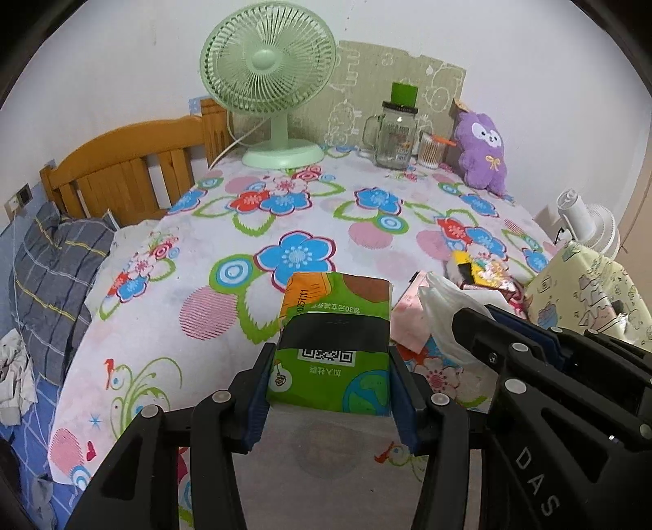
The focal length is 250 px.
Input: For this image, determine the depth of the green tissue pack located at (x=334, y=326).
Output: Its depth is about 10.8 cm.
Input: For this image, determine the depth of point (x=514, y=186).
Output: Its depth is about 58.3 cm.
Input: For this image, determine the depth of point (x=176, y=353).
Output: Its depth is about 17.0 cm.
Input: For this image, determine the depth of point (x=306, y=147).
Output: Its depth is about 46.7 cm.
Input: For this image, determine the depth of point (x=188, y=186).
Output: Its depth is about 58.8 cm.
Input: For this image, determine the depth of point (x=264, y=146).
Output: Its depth is about 46.0 cm.
